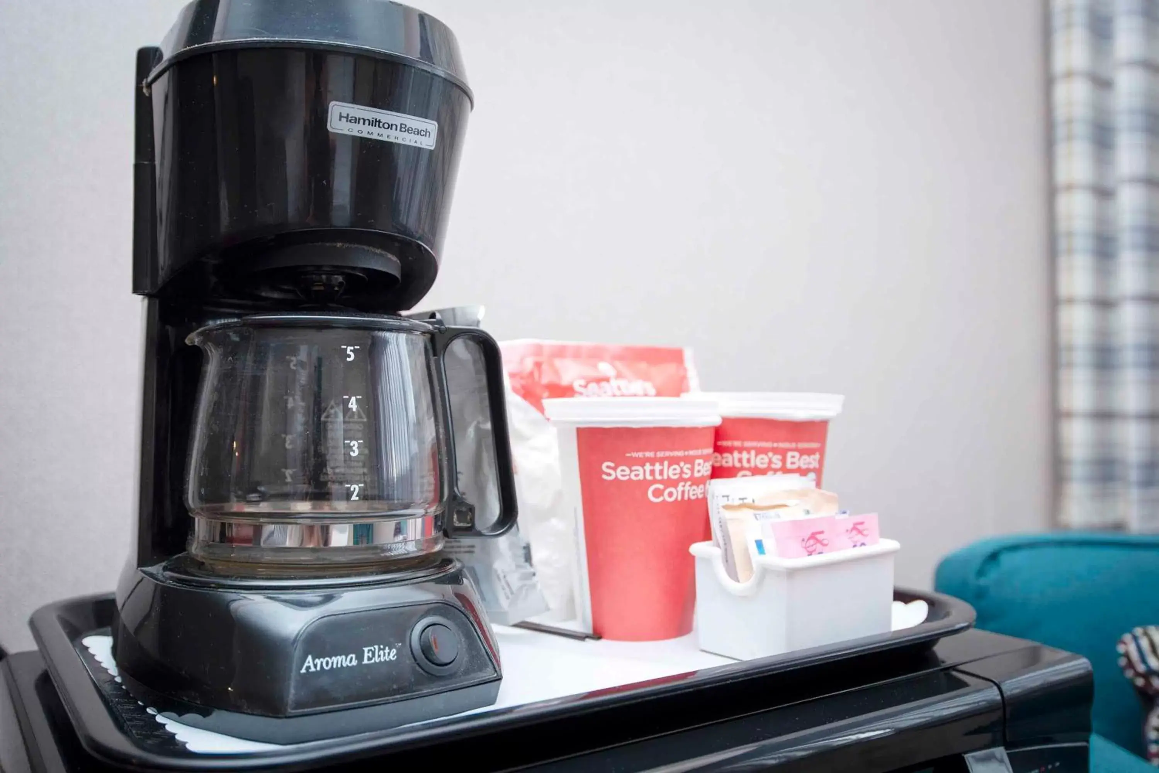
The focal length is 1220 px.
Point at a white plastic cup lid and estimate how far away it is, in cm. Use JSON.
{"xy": [632, 411], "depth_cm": 62.9}
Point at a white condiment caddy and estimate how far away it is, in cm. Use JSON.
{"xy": [793, 599], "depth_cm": 58.9}
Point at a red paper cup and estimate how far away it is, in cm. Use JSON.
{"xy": [636, 506], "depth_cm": 63.9}
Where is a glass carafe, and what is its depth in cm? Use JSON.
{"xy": [332, 439], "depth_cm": 53.7}
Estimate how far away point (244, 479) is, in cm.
53.8
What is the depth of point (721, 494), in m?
0.642
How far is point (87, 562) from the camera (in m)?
0.742
